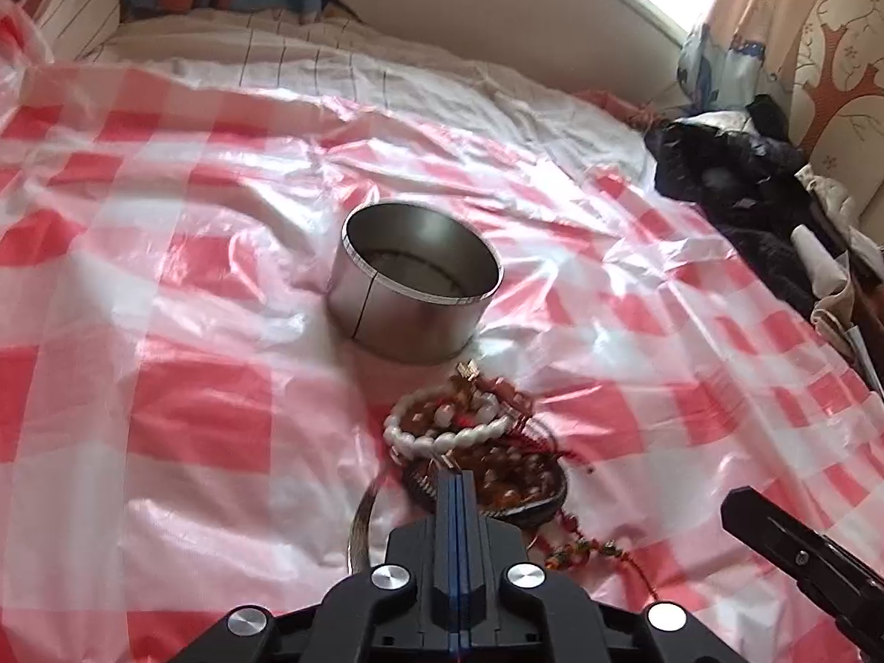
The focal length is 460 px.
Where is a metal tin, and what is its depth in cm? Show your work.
Location: (430, 306)
Edge pixels: (339, 244), (478, 321)
Apparent span = sqrt((478 - 339)^2 + (321 - 244)^2) = 159 px
Physical span: about 8.7 cm
Depth = focal length * physical span / apparent span = 460 * 8.7 / 159 = 25.2 cm
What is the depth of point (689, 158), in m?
0.716
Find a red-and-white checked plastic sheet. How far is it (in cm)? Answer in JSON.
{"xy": [116, 417], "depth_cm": 13.5}
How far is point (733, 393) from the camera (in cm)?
30.9
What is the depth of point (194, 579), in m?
0.122
